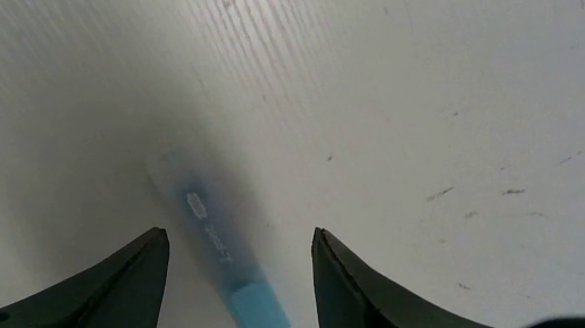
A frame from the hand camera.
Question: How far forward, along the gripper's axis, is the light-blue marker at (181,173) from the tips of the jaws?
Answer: 4.9 cm.

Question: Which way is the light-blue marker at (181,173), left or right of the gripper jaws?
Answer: Left.

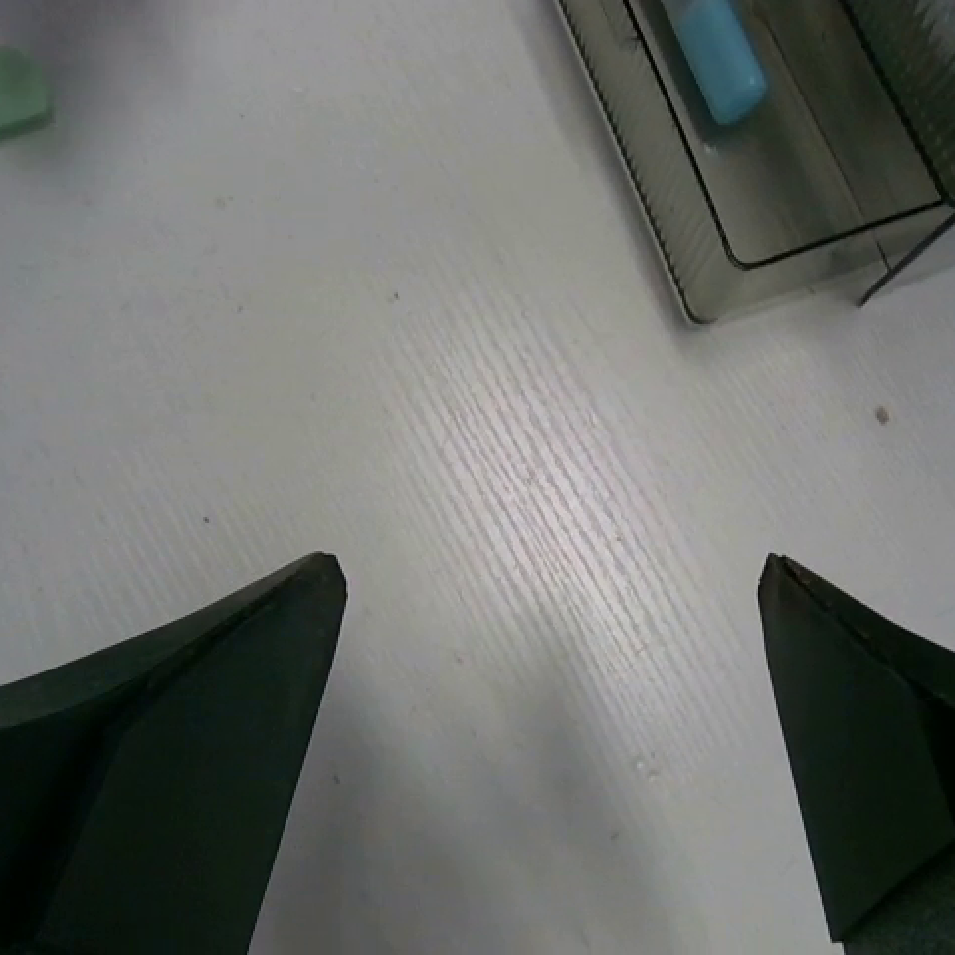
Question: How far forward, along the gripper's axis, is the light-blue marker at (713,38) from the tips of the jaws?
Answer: 23.1 cm.

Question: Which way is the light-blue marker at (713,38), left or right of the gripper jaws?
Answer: Right.

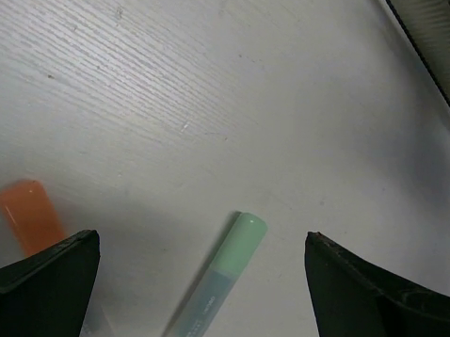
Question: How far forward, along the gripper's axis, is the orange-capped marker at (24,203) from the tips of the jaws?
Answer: 3.7 cm.

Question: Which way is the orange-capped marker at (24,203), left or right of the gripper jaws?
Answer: Left.

